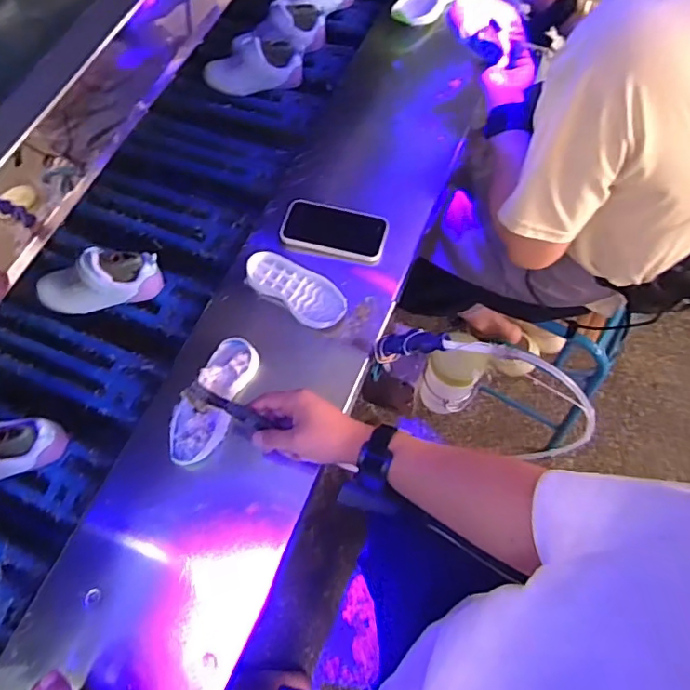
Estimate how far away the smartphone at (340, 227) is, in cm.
79.1
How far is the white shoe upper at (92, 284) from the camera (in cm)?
77.7
